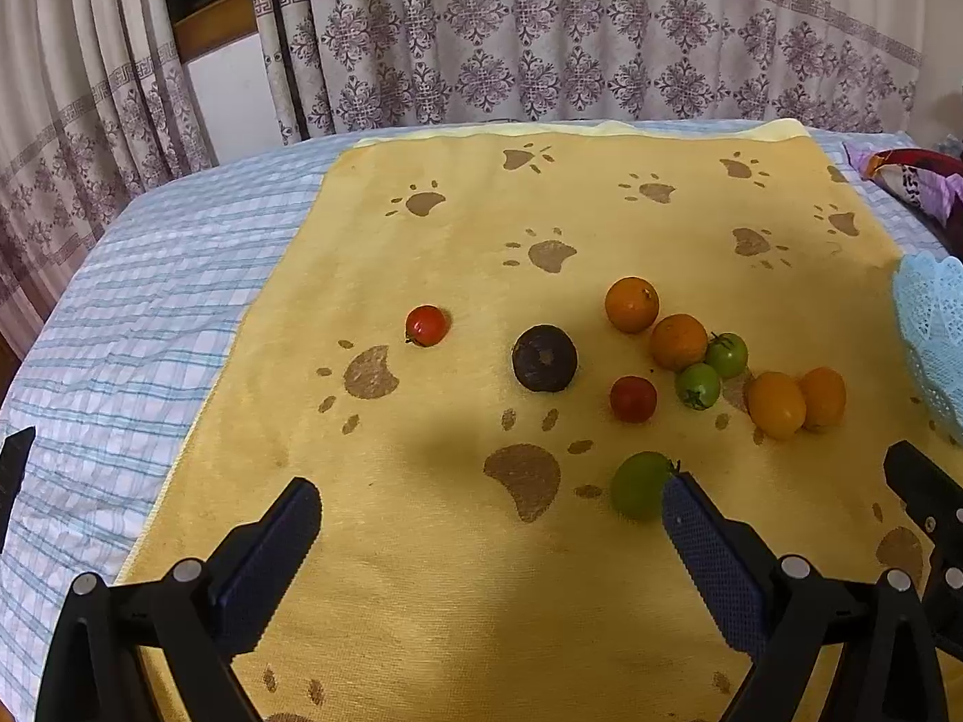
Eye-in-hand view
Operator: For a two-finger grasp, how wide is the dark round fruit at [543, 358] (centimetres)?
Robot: I'd put it at 3.9 cm.
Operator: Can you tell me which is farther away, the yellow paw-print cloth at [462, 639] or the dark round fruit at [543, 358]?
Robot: The dark round fruit is the farther one.
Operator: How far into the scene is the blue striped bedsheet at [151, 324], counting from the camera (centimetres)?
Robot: I'd say 33.5 cm.
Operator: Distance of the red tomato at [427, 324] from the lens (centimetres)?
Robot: Around 27.4 cm.
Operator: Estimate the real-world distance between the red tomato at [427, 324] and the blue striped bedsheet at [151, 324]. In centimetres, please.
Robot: Around 31.5 cm.
